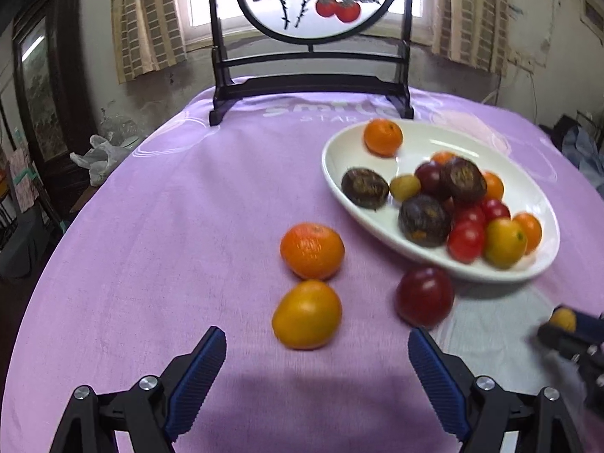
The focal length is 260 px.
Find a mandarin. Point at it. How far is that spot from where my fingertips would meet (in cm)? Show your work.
Where the fingertips would meet: pixel (315, 329), depth ≈ 13.1 cm
Mandarin: pixel (312, 250), depth ≈ 16.4 cm
Forward = object depth − fingertip depth = 16.4 − 13.1 = 3.3 cm
Right of the fingertips ≈ -0.2 cm
Down from the fingertips ≈ -4.2 cm
Straight-line distance = √(forward² + right² + down²) = √(3.3² + (-0.2)² + (-4.2)²) = 5.3 cm
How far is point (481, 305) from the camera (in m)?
0.165
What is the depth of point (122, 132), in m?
0.938
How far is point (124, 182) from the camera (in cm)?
26.3
